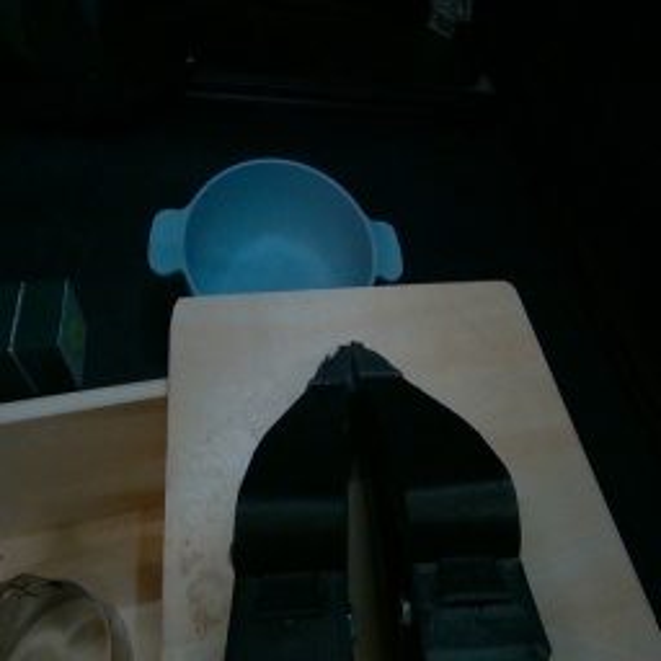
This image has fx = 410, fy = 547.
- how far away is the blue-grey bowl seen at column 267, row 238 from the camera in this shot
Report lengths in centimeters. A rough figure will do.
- Around 31 cm.
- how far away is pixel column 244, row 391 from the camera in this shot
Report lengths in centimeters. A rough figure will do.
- Around 14 cm.
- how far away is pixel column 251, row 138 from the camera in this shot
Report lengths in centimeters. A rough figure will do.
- Around 39 cm.
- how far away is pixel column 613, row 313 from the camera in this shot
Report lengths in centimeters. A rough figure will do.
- Around 36 cm.
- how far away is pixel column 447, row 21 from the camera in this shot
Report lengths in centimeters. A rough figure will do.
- Around 55 cm.
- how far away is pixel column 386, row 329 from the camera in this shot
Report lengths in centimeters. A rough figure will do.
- Around 16 cm.
